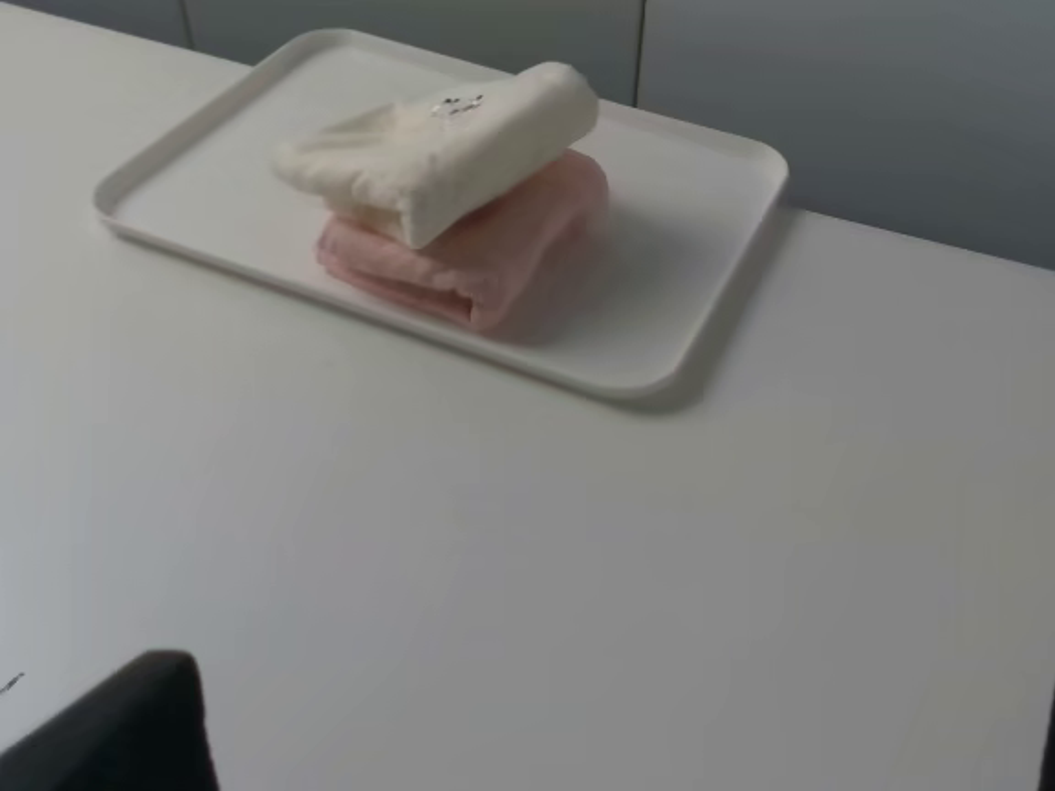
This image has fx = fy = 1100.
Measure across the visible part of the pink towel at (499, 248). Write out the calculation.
Actual size ≈ 15.2 cm
Endpoints: (357, 288), (593, 222)
Apparent size = √((593 - 357)² + (288 - 222)²) = 245 px
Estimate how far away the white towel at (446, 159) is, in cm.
62.1
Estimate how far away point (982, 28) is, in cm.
71.0
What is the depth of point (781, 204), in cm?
72.1
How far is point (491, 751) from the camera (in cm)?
44.4
